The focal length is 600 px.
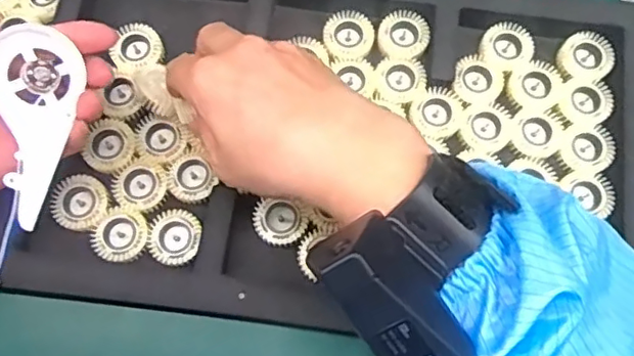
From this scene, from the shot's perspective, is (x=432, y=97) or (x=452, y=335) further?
(x=432, y=97)

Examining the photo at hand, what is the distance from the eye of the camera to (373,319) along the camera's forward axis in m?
0.21

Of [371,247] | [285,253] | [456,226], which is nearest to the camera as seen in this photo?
[371,247]

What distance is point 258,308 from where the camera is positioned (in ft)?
1.06

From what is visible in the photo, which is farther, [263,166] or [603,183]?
[603,183]

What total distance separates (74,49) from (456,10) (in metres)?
0.22

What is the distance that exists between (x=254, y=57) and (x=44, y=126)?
0.370 ft

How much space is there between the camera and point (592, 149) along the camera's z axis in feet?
1.17

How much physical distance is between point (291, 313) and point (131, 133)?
0.14m

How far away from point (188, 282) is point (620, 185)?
0.830ft

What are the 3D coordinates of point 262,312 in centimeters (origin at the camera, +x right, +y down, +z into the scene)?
(-2.9, 7.2, 32.3)

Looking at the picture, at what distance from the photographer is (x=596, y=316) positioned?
24.9 cm

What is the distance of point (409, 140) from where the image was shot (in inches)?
10.09

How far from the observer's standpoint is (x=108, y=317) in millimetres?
349

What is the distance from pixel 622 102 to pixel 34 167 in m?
0.33

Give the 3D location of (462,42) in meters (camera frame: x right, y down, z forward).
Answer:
(0.092, -0.086, 0.382)

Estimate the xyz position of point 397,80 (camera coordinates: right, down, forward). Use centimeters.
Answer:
(5.0, -6.1, 37.3)

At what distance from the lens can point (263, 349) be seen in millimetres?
345

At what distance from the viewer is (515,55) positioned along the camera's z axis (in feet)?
1.22

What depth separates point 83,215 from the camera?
34.9cm

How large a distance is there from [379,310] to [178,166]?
0.615ft

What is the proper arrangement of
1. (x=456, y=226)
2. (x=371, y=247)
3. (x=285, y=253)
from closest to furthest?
(x=371, y=247)
(x=456, y=226)
(x=285, y=253)

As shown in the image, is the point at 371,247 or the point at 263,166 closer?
the point at 371,247
